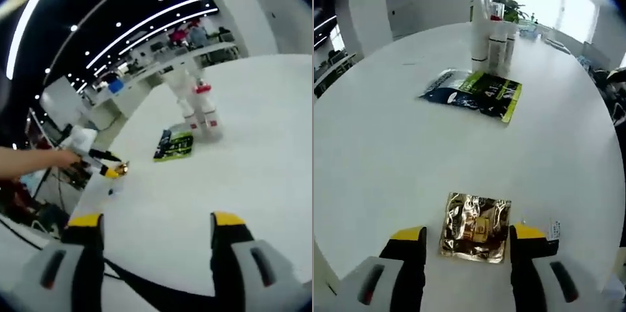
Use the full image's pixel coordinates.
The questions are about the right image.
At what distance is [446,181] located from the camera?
14.0 centimetres

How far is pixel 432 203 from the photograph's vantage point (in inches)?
5.07

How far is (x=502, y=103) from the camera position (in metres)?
0.20

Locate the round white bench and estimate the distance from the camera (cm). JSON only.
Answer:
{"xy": [382, 149], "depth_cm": 15.8}

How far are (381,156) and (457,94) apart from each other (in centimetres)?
14.5

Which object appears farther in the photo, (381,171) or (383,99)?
(383,99)

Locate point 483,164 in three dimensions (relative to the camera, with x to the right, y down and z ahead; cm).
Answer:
(1.5, 1.0, 15.0)

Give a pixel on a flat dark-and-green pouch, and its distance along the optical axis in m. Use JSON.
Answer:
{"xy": [476, 94], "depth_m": 0.204}

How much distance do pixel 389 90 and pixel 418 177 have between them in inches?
8.55

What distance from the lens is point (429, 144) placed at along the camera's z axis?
162 millimetres

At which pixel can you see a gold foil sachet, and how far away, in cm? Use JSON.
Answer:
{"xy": [475, 225], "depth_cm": 11.9}

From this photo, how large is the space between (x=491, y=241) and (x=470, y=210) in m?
0.04

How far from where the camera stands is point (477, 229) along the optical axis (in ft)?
0.38

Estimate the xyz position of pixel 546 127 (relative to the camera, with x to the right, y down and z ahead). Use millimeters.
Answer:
(115, -45, 181)

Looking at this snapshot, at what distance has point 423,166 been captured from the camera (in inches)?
5.82

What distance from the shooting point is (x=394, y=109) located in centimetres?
19.6

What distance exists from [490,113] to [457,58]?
23.1 centimetres

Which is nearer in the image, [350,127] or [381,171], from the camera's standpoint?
[381,171]

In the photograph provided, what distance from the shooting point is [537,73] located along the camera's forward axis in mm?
276

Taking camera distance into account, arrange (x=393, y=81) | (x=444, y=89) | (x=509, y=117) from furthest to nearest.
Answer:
(x=393, y=81) → (x=444, y=89) → (x=509, y=117)
